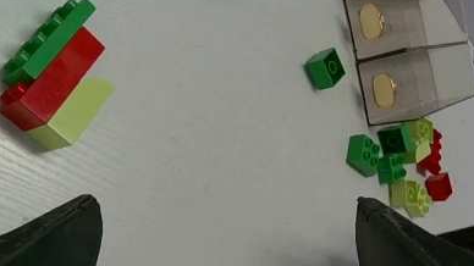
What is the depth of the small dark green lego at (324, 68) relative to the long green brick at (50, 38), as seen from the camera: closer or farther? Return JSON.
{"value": "farther"}
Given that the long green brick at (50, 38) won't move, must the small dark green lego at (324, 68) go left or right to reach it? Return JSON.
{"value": "left"}
